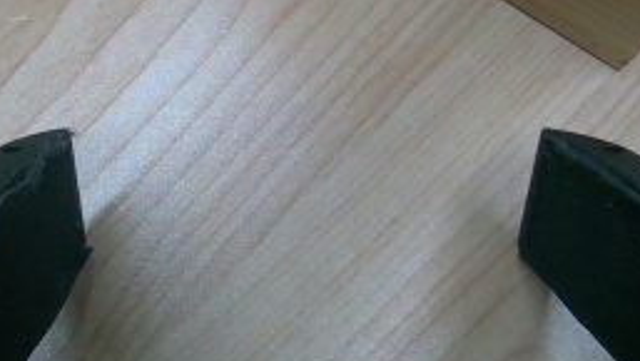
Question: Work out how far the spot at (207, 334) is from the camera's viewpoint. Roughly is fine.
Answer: 9 cm

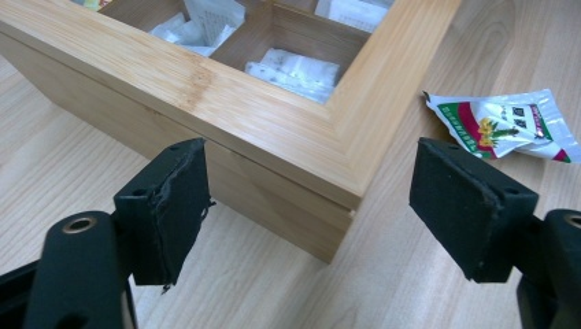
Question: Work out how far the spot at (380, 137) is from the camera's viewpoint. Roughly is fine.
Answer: 9 cm

